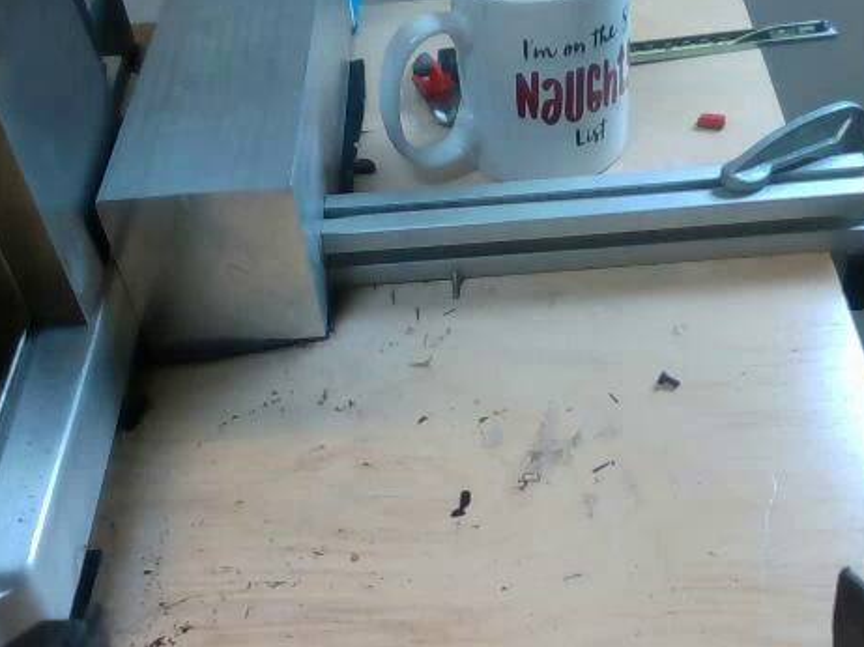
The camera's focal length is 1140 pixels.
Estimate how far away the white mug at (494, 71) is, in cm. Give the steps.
Real size: about 11.2 cm
Endpoints: (384, 71), (625, 71)
Size in the image = 625 - 384 = 241 px
Depth = focal length * real size / size in the image = 1140 * 11.2 / 241 = 53.0 cm
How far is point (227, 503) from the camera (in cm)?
43.8
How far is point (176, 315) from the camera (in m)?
0.481
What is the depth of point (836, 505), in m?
0.411
